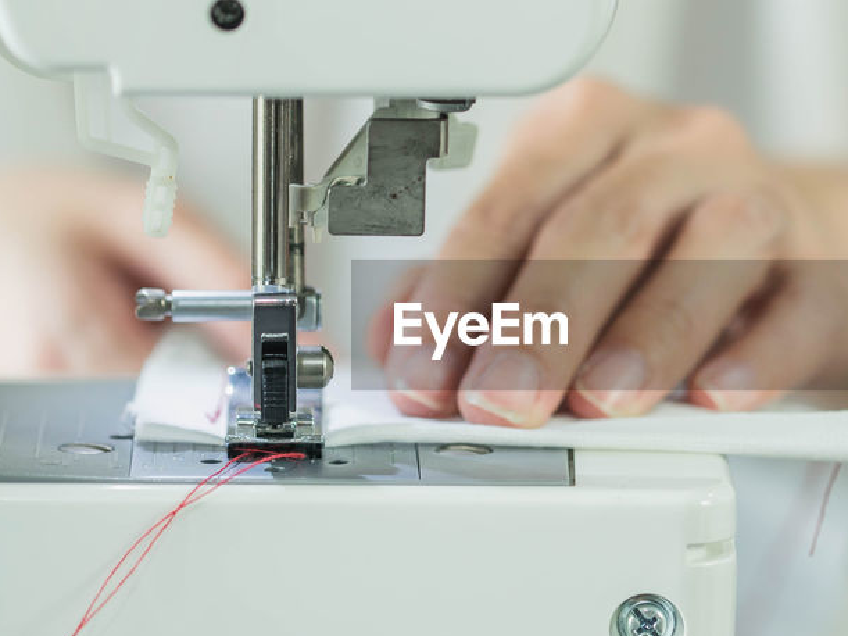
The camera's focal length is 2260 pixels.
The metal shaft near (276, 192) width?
0.006 metres
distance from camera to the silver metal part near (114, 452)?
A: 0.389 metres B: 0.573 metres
A: 0.389 metres
